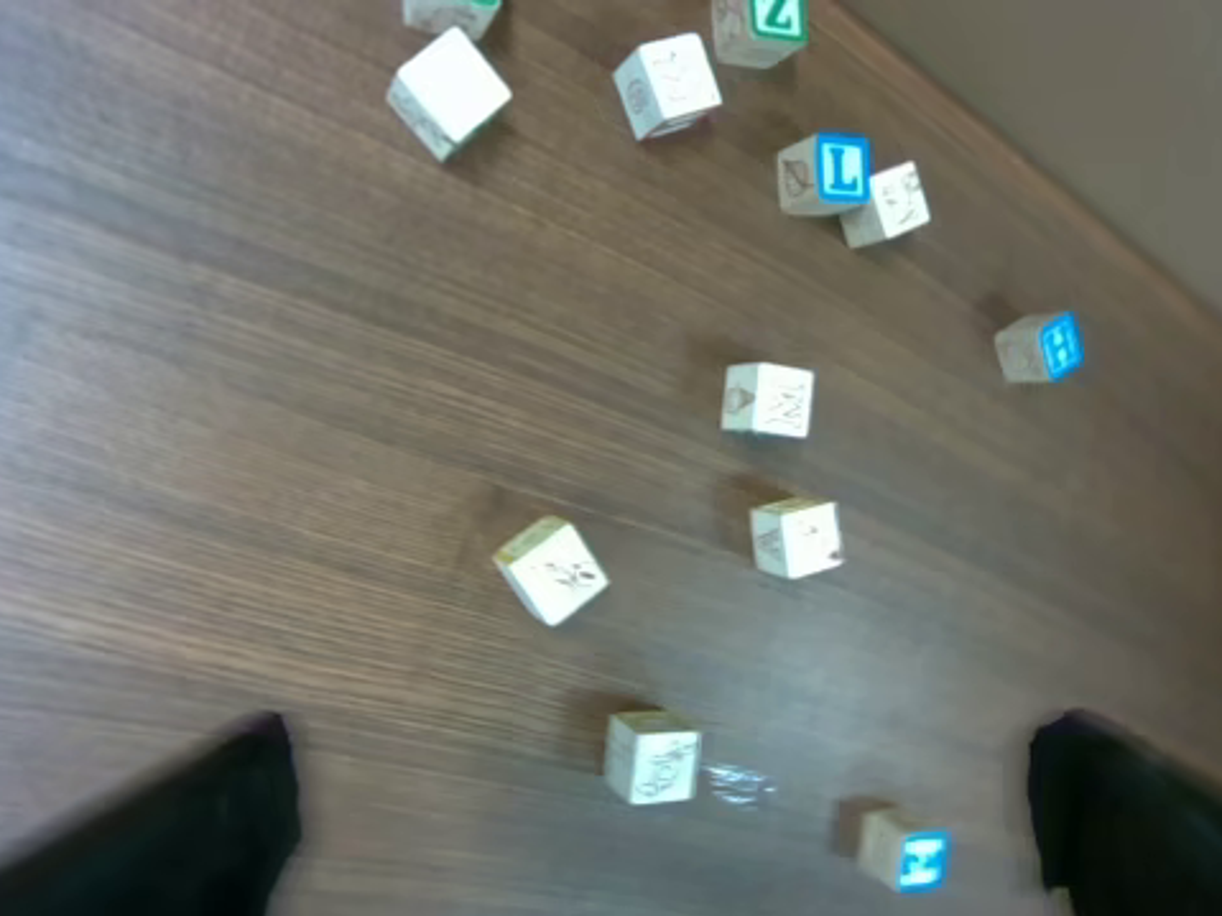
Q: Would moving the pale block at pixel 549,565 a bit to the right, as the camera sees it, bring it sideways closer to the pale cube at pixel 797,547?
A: yes
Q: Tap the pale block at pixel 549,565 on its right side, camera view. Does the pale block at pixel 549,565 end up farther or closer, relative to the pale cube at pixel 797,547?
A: farther
